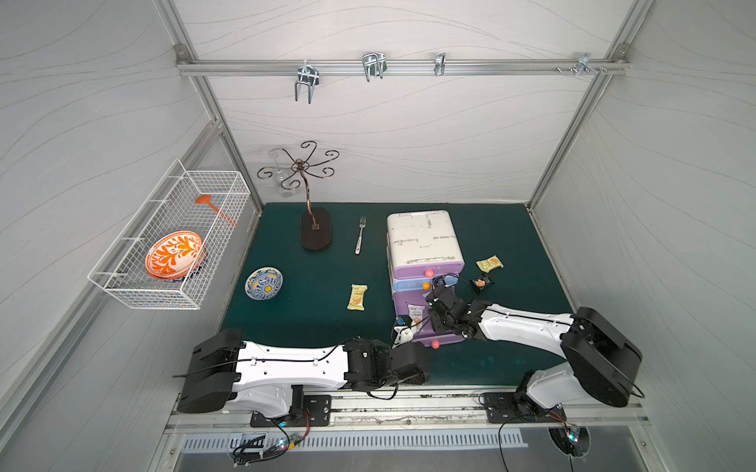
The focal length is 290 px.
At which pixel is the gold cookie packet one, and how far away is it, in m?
(357, 295), 0.948 m
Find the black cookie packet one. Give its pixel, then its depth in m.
(477, 285), 0.984 m
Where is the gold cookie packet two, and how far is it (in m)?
(487, 265), 1.031 m
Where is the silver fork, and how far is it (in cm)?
(362, 223), 116.2 cm
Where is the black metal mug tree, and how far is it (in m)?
(315, 227), 1.129 m
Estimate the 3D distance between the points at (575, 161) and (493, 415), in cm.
86.6
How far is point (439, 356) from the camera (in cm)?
83.0
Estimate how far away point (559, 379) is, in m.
0.547
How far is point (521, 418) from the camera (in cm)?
73.1
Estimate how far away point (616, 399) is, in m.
0.436
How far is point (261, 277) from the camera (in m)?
0.967
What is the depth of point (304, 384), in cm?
46.4
